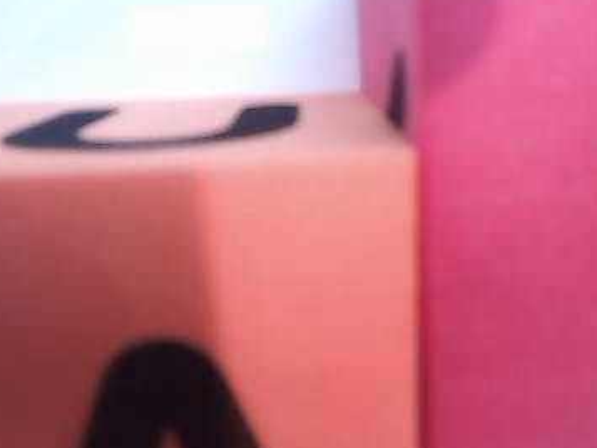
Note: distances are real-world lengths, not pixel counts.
- I'd like to know the distance between the spot at (0, 87) and the spot at (303, 14).
- 1.6 in
- Does the camera see the spot at (196, 99) from a shorter distance than the spot at (35, 184)?
- nope
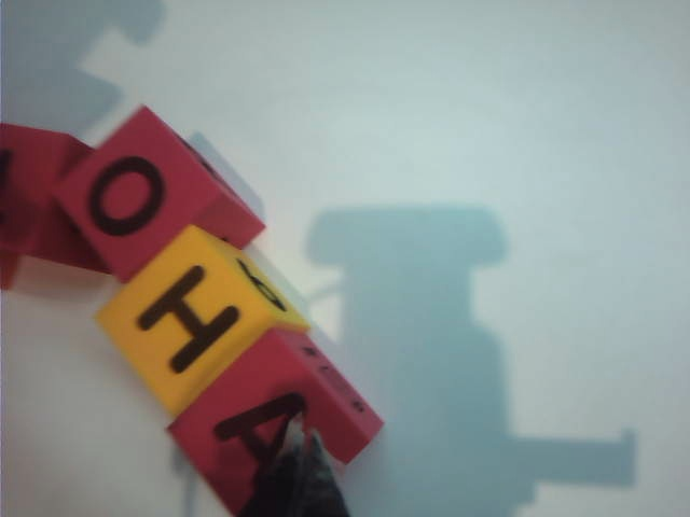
- I'd like to know the distance between the spot at (449, 23) and the spot at (541, 472).
- 7.9 in
- Does the camera see the spot at (170, 198) from a shorter distance than the spot at (449, 23)?
- yep
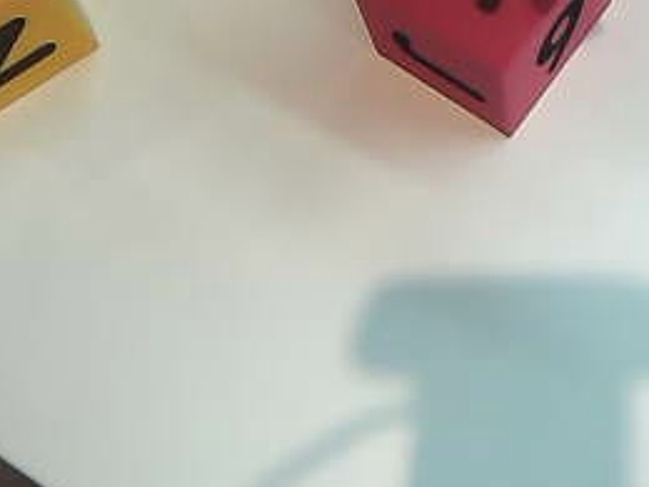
- I'd like to know the distance between the spot at (512, 86) and the spot at (141, 338).
- 5.2 in
